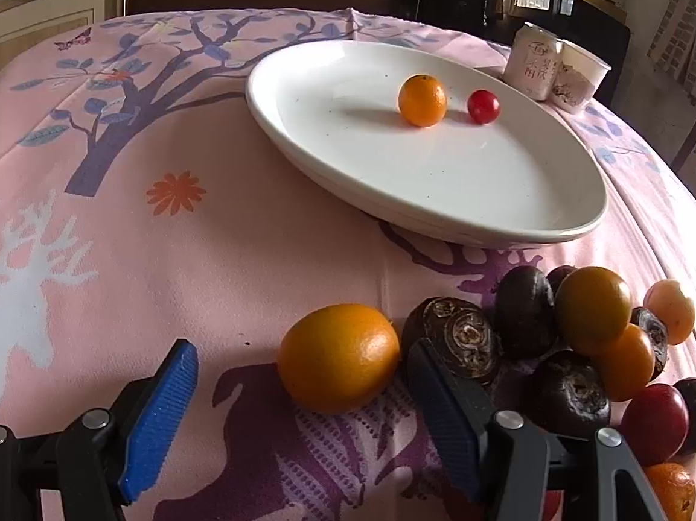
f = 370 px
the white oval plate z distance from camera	206 millimeters.
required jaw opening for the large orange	40 millimeters.
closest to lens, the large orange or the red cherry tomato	The large orange.
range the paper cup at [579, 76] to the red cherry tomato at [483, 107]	219 millimeters.
